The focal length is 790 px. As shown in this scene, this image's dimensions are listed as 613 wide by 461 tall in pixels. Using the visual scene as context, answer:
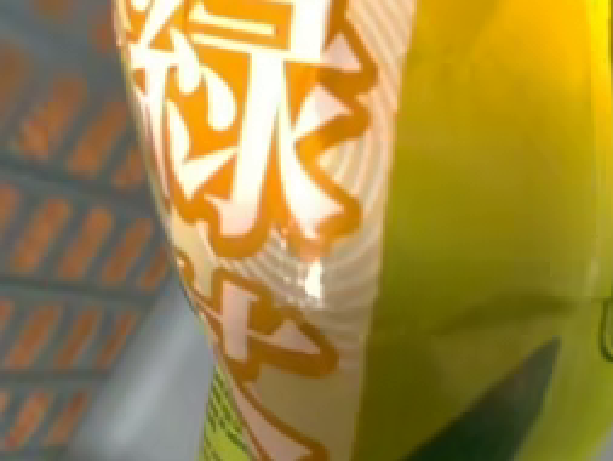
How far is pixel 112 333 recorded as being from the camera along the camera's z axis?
0.308 m

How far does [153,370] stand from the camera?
1.073 feet

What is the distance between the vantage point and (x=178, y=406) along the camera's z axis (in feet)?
1.062

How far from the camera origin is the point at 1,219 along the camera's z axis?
232 mm

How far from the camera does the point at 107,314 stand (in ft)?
0.978

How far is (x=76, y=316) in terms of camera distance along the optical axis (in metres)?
0.285

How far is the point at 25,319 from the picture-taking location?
0.869ft

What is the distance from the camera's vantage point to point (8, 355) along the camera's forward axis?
0.880 ft

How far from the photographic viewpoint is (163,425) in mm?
325
